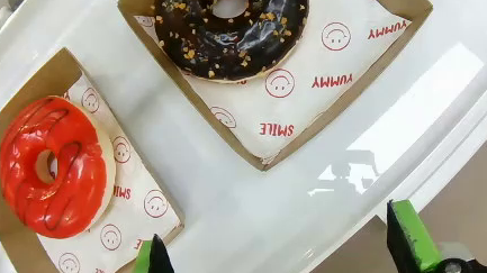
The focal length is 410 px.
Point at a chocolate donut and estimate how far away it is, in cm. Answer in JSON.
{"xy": [216, 48], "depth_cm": 22.6}
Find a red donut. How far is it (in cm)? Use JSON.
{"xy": [59, 207], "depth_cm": 23.6}
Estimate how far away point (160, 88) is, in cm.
26.3
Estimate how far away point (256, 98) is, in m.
0.25
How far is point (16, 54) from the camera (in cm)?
30.0
